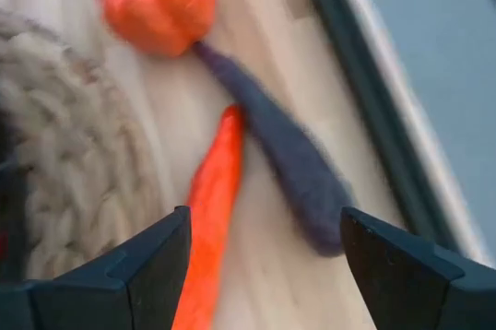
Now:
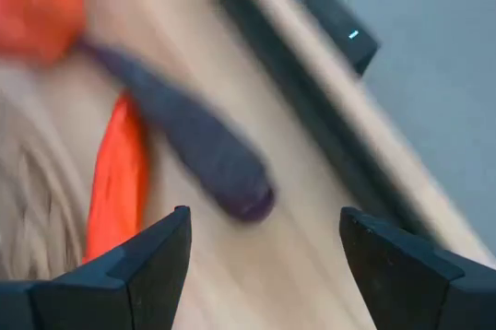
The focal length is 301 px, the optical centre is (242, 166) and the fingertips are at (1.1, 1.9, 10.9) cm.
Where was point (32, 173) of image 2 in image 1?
[128, 152]
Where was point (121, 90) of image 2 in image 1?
[230, 103]
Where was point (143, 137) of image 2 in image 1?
[244, 148]
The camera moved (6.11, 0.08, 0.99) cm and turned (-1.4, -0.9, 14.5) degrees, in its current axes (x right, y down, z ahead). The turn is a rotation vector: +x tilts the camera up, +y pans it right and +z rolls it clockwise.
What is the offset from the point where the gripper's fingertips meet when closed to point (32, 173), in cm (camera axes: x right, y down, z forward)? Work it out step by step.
In image 1: (128, 152)
Lens distortion: small
Corrected for the turn = (128, 152) rotated by (1.4, 0.9, -14.5) degrees = (133, 173)
Shift in x = 133 - 32 = 101 px
Pixels from centre = 133 - 242 = -109 px
Depth = (focal length · move right - pixels from centre · move ahead) / shift = (301 · 6.11 - (-109) · 0.99) / 101 = (1839.11 - (-107.91)) / 101 = 1947.02 / 101 = 19.3 cm
Right of the camera = (x - centre x) · depth / focal length = (32 - 242) · 19.3 / 301 = -13.5 cm
Down from the camera = (y - centre y) · depth / focal length = (173 - 166) · 19.3 / 301 = 0.4 cm
From the fingertips = (right, down, depth) - fingertips = (-13.5, 0.4, 19.3) - (1.1, 1.9, 10.9) = (-14.6, -1.5, 8.4) cm
Would closing now pinch that exact spot? no
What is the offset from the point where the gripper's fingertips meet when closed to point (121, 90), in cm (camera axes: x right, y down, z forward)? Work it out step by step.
In image 1: (230, 103)
Lens distortion: small
Corrected for the turn = (230, 103) rotated by (1.4, 0.9, -14.5) degrees = (218, 100)
Shift in x = 218 - 121 = 97 px
Pixels from centre = 218 - 242 = -24 px
Depth = (focal length · move right - pixels from centre · move ahead) / shift = (301 · 6.11 - (-24) · 0.99) / 97 = (1839.11 - (-23.76)) / 97 = 1862.87 / 97 = 19.2 cm
Right of the camera = (x - centre x) · depth / focal length = (121 - 242) · 19.2 / 301 = -7.7 cm
Down from the camera = (y - centre y) · depth / focal length = (90 - 166) · 19.2 / 301 = -4.8 cm
From the fingertips = (right, down, depth) - fingertips = (-7.7, -4.8, 19.2) - (1.1, 1.9, 10.9) = (-8.8, -6.7, 8.3) cm
Would closing now pinch that exact spot? no
